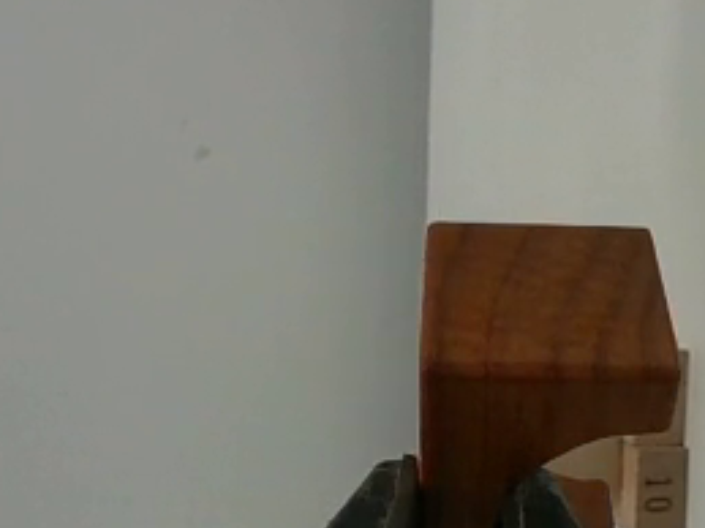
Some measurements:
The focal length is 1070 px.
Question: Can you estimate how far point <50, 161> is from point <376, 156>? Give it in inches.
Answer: 7.9

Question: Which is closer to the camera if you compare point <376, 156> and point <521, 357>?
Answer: point <521, 357>

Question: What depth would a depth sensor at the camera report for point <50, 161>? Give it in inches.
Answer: 27.6

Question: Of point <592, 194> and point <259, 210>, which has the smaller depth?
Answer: point <592, 194>

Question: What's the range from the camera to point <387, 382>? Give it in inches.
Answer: 28.6

